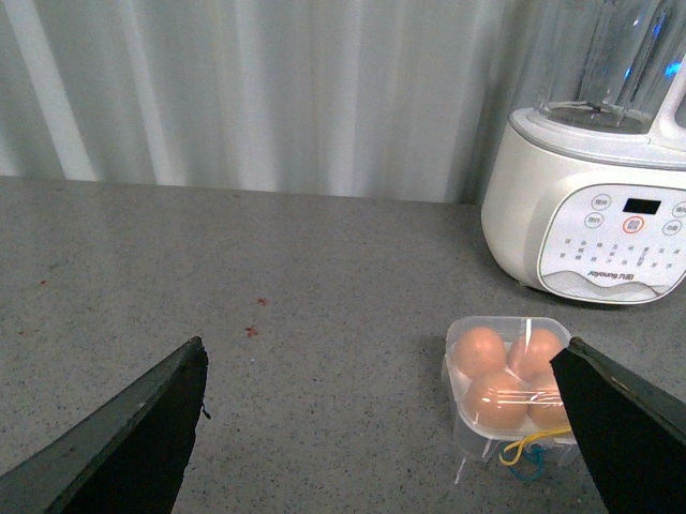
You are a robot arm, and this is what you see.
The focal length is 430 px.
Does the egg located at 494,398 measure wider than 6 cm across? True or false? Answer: false
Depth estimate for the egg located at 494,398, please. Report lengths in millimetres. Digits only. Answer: 292
